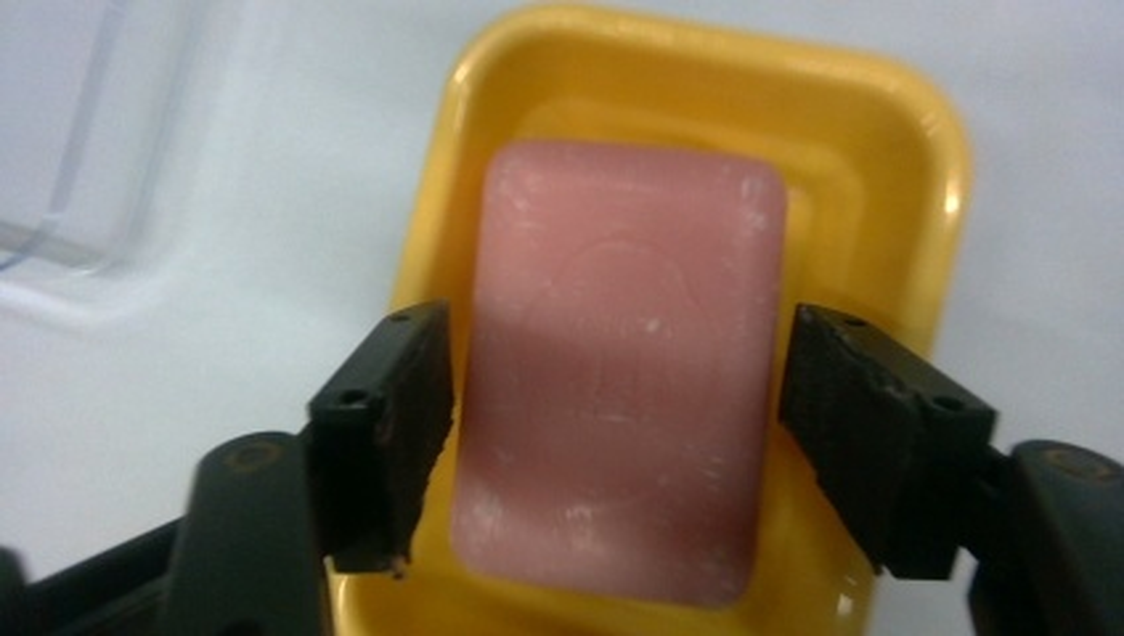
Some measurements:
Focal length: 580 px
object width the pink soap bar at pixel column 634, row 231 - 5 cm
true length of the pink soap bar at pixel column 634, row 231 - 7 cm
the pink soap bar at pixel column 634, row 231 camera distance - 10 cm
